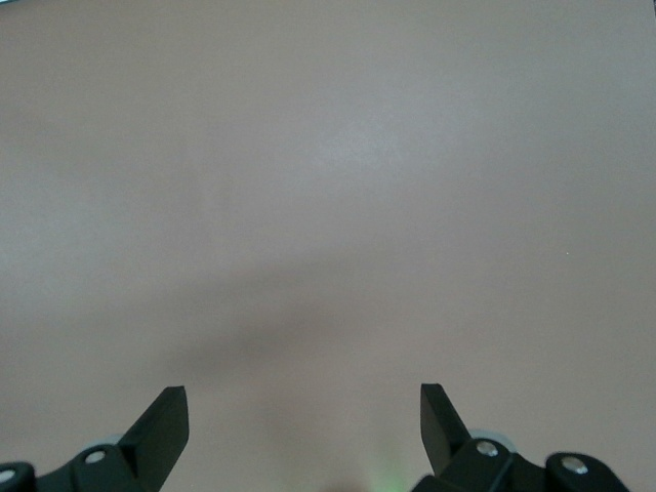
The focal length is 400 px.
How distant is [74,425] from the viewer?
0.70 m

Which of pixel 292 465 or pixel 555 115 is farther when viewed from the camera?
pixel 292 465

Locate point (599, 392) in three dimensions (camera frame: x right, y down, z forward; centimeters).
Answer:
(47.4, 25.5, 69.3)

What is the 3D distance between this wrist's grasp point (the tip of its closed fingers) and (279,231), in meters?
0.50

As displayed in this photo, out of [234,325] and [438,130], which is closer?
[438,130]

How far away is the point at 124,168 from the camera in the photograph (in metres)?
0.64

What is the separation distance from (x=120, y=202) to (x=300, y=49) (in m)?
0.38

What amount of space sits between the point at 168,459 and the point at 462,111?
631mm

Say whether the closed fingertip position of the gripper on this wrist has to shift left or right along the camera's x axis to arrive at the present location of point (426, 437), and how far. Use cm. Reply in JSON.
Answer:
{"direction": "right", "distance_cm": 4.5}

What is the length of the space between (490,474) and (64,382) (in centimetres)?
80.1

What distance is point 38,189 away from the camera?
2.105ft

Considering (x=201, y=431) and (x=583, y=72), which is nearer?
(x=583, y=72)

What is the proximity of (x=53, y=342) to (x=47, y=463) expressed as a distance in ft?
0.76

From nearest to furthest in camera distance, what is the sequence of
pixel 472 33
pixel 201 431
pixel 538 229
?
1. pixel 472 33
2. pixel 538 229
3. pixel 201 431

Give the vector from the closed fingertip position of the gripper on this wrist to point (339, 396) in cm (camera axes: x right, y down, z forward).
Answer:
(2.7, 20.1, 53.0)

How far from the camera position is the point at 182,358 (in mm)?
683

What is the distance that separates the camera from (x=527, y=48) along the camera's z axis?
61.3 centimetres

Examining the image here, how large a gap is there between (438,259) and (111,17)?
64.1 centimetres

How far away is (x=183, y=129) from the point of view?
630 millimetres

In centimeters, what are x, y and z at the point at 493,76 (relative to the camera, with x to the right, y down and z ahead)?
(25.6, -26.9, 61.9)

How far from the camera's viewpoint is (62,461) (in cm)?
70.9

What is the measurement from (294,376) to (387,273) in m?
0.24

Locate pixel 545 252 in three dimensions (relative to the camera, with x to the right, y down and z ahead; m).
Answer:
(0.359, 0.008, 0.659)

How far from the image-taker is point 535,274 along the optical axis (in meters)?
0.66

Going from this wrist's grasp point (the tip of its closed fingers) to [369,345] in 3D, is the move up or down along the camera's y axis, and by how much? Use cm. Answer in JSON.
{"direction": "down", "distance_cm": 10.9}

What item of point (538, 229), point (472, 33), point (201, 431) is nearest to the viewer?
point (472, 33)

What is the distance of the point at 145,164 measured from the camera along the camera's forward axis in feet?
2.09
